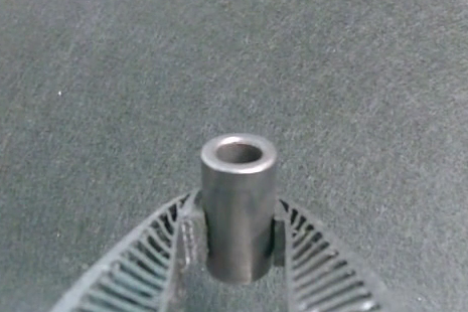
Q1. The upright dark sleeve at x=239, y=190 — how wide is it in reality?
A1. 1.9 cm

Q2. Give me the longest visible dimension of the upright dark sleeve at x=239, y=190.
[A] 4.2 cm [B] 7.6 cm
A2. A

